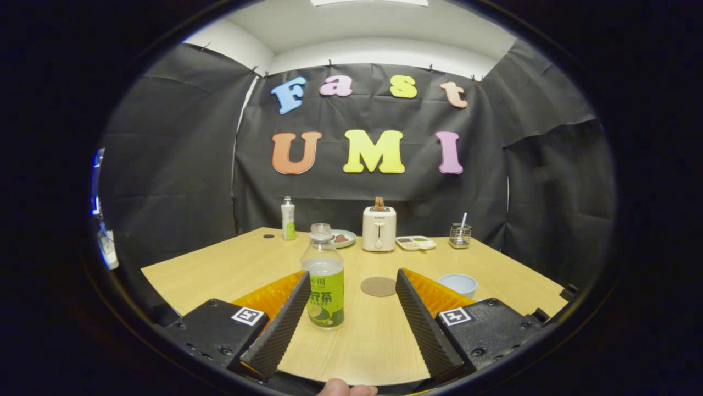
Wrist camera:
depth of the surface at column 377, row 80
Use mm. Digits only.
929

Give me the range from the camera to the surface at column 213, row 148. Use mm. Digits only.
705

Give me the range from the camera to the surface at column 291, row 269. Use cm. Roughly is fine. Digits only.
43

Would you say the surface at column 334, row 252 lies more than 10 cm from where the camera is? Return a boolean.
true

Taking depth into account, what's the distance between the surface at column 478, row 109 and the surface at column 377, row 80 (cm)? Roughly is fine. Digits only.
77

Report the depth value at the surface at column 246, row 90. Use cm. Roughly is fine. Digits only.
82

